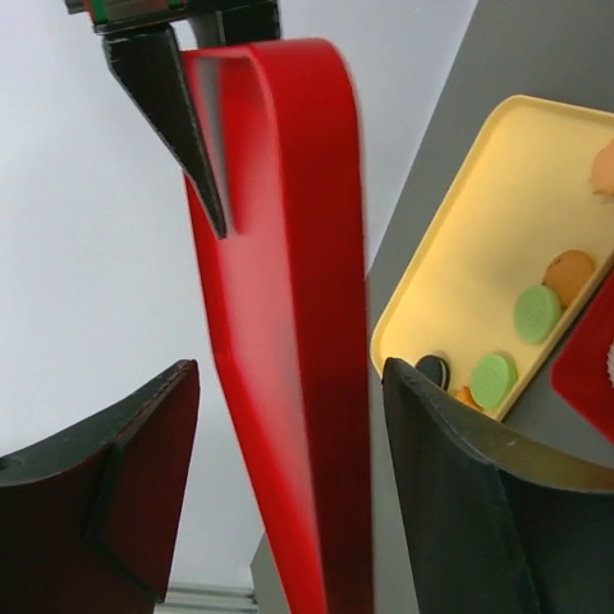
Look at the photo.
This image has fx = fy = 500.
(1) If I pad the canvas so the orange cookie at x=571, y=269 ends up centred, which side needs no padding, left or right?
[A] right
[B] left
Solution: [B]
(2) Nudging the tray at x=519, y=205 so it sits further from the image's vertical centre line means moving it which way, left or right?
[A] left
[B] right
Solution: [B]
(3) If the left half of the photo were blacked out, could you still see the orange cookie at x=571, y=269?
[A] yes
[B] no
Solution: [A]
